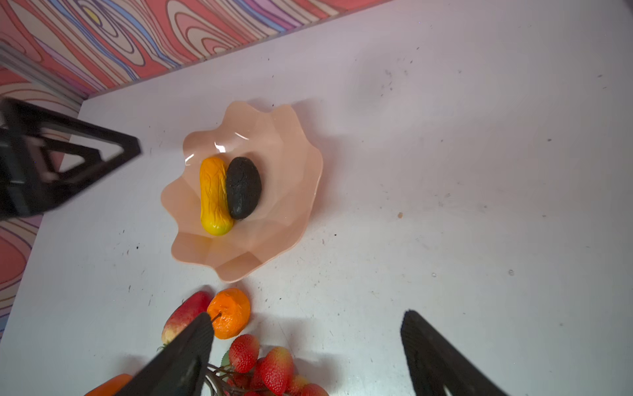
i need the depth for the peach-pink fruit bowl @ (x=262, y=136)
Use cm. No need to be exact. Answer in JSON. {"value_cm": 37}
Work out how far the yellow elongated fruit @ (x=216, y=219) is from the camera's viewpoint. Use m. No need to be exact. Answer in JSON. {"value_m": 0.31}
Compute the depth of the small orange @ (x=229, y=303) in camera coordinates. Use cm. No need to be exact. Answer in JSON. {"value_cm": 29}
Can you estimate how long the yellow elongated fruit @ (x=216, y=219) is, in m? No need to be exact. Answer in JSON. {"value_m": 0.11}
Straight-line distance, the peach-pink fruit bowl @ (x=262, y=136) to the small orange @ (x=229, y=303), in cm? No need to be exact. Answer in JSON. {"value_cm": 24}
